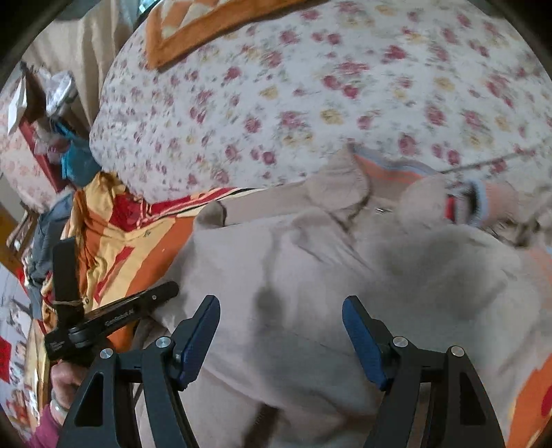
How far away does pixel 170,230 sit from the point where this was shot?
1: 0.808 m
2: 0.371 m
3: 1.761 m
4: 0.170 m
2
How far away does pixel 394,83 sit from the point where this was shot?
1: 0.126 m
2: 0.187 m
2
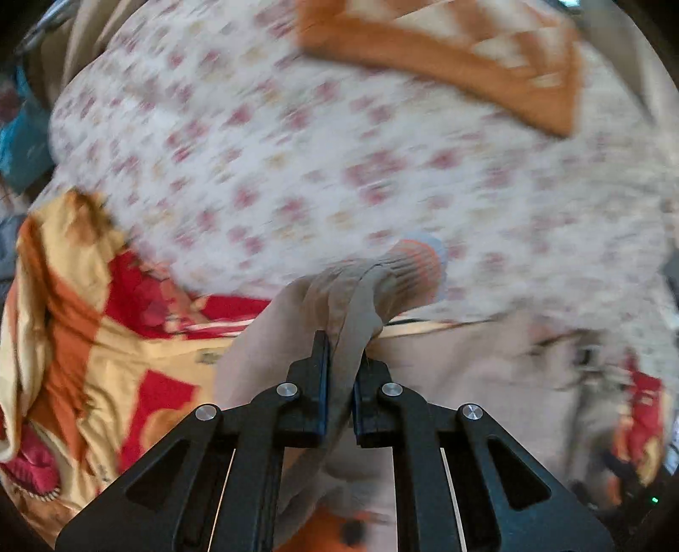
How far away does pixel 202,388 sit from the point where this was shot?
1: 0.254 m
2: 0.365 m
1
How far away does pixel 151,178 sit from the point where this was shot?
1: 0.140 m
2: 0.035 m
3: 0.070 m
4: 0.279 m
4
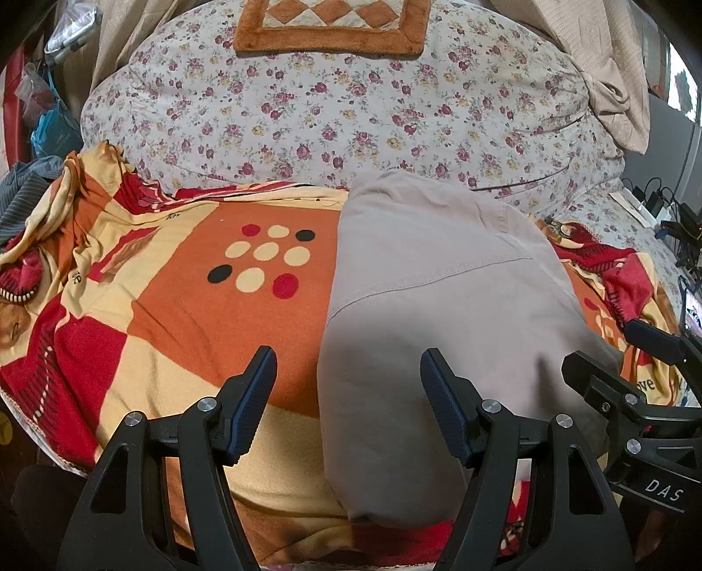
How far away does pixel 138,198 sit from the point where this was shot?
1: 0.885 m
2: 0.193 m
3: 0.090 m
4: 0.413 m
4
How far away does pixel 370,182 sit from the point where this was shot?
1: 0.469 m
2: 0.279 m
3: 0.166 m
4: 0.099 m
2
